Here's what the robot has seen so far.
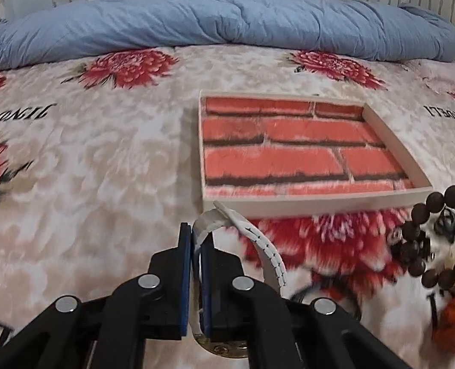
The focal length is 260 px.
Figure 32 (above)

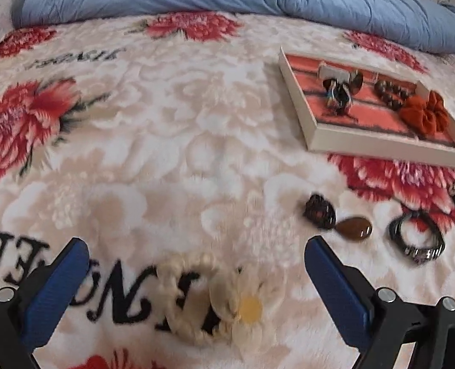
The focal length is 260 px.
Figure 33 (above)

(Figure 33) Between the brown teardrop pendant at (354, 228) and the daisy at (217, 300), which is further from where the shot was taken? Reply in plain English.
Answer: The brown teardrop pendant, by depth.
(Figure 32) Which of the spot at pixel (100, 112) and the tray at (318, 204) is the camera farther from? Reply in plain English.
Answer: Probably the spot at pixel (100, 112).
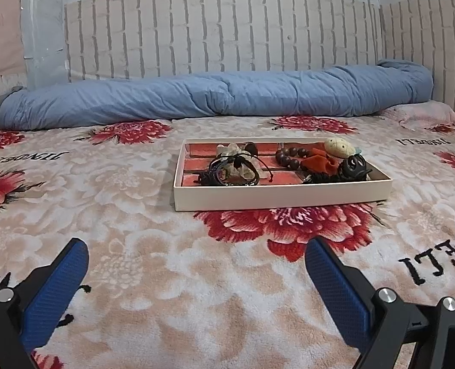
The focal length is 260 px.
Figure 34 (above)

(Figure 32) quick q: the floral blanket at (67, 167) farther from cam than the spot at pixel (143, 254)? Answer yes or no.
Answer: yes
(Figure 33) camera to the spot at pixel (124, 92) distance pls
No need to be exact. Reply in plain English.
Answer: 0.34 m.
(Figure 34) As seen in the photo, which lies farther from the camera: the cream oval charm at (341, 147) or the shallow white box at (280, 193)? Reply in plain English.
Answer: That's the cream oval charm.
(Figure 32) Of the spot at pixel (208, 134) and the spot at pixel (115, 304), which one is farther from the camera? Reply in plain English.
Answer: That would be the spot at pixel (208, 134).
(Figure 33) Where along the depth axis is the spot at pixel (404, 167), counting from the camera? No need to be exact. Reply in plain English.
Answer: I'd say 0.29 m.
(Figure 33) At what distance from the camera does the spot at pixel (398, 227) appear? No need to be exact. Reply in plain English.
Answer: It's 0.22 m away.
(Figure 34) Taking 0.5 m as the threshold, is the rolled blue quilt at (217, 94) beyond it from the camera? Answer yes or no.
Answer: yes
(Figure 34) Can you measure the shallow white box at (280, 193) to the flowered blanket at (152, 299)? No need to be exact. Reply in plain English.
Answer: I get 0.21 m.
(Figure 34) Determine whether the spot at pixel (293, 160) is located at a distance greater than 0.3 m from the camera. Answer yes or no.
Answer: yes
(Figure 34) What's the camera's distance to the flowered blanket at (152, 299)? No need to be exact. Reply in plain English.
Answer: Maybe 0.21 m.
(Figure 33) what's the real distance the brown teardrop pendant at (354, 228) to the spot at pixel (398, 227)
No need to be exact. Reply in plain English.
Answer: The distance is about 0.05 m.
